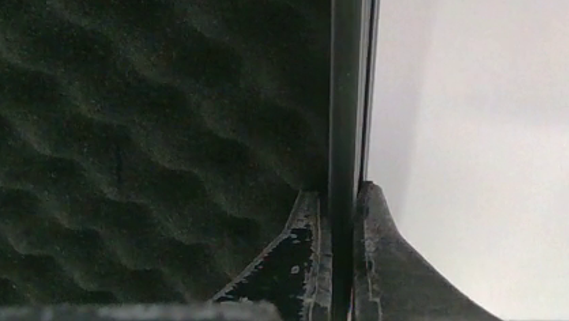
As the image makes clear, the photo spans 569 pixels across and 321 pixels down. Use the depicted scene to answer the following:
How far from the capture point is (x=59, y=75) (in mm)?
157

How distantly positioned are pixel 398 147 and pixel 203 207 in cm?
11.5

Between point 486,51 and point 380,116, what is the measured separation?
0.183 feet

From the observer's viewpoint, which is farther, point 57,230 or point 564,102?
point 564,102

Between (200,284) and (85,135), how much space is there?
5.3cm

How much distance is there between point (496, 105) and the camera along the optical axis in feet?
0.809

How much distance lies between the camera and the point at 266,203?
15.7 cm

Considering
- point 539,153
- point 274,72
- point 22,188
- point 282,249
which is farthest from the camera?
point 539,153

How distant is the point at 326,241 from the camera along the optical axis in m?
0.107

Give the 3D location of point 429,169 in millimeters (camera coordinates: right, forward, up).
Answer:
(63, 248, -4)

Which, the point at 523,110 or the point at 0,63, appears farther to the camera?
the point at 523,110

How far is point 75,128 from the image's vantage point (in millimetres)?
163

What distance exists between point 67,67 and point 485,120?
0.555 feet

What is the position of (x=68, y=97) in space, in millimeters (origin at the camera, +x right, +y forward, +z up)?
(-56, 159, 17)

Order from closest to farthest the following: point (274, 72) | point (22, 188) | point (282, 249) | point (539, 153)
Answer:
point (282, 249) → point (274, 72) → point (22, 188) → point (539, 153)

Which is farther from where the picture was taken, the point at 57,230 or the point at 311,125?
the point at 57,230

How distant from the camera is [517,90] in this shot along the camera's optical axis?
246 mm

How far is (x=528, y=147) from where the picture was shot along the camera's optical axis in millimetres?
241

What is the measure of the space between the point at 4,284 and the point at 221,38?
0.112 m

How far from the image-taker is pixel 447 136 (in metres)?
0.249

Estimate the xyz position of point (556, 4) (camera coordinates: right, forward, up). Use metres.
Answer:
(0.122, 0.249, 0.070)

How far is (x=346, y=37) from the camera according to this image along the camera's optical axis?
0.331 ft

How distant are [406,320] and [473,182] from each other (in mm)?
185
